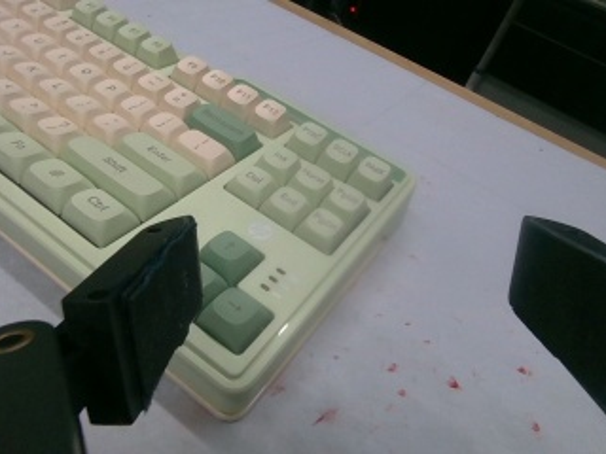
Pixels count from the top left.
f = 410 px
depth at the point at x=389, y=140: 31.1 centimeters
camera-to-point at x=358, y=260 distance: 18.2 centimeters
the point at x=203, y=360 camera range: 13.1 centimeters
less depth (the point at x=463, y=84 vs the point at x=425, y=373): the point at x=425, y=373
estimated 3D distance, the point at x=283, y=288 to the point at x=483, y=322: 11.1 centimeters
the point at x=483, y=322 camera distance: 20.2 centimeters
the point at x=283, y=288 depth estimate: 15.7 centimeters
